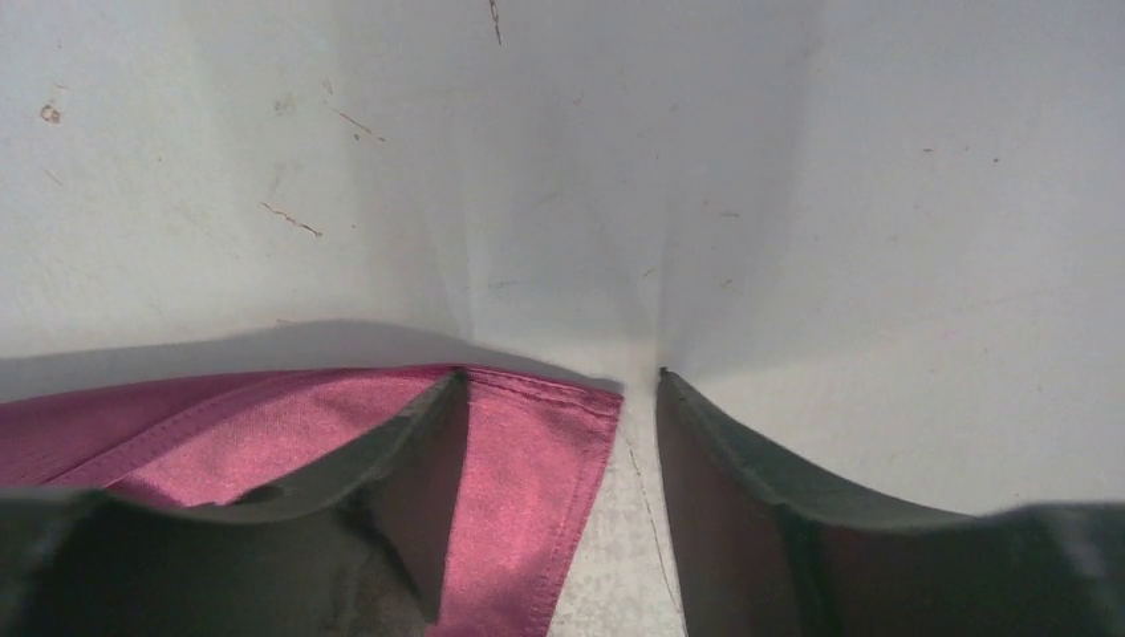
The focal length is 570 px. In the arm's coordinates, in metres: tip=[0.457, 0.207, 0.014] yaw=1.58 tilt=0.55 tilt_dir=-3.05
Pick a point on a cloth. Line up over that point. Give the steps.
Cloth: pixel (181, 441)
Going straight down, the gripper lands at: (561, 378)
Offset right in the picture ≈ -0.101 m
Offset up in the picture ≈ -0.015 m
Picture right, in the arm's axes = (cos(yaw), sin(yaw)) = (cos(1.58), sin(1.58)) = (-0.009, 1.000)
Picture up, in the arm's axes = (-sin(yaw), cos(yaw)) = (-1.000, -0.009)
Move = offset right × picture right + offset up × picture up = -0.101 × (-0.009, 1.000) + (-0.015) × (-1.000, -0.009) = (0.016, -0.101) m
Goal = tip + move = (0.457, 0.207) + (0.016, -0.101) = (0.473, 0.106) m
Length of the move = √(0.016² + (-0.101)²) = 0.102 m
Already lined up (within 0.02 m)? 0.102 ≥ 0.02, so no
